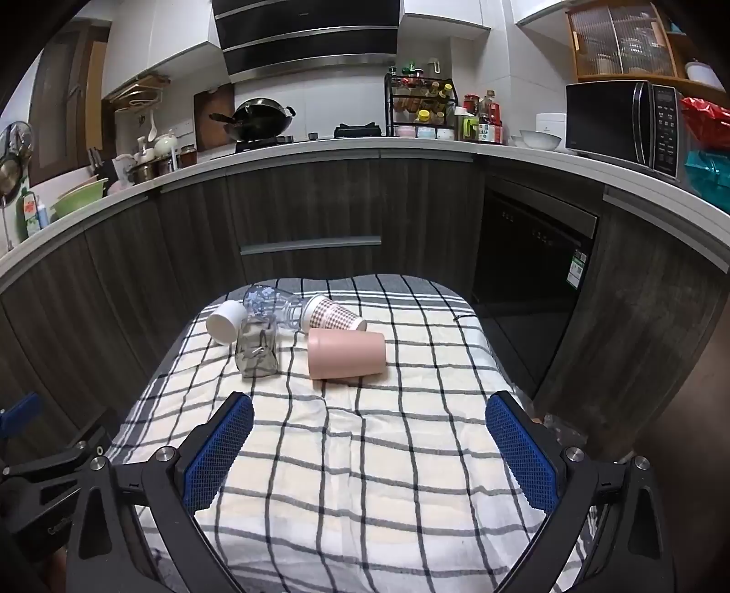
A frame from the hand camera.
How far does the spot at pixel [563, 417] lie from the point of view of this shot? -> About 55.0 cm from the camera.
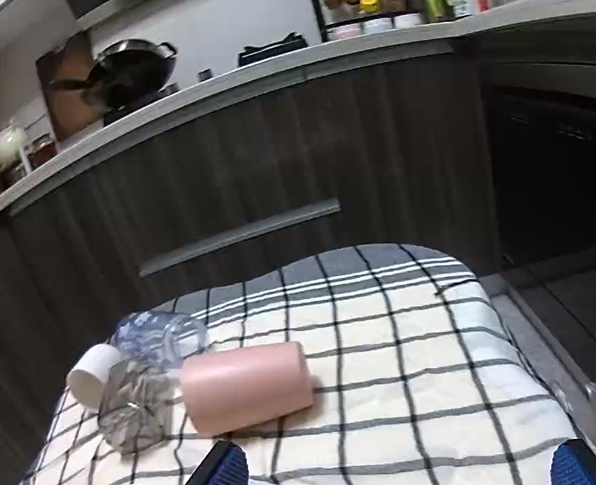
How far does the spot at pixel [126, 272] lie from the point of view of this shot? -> About 115.7 cm from the camera.
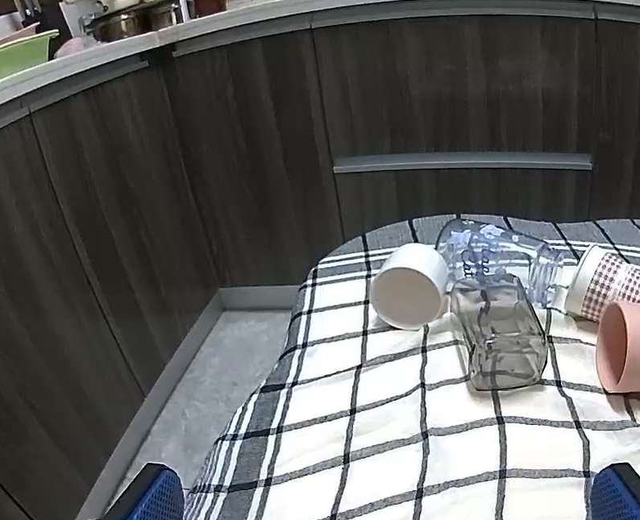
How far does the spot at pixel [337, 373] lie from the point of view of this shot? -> About 42.3 cm from the camera.
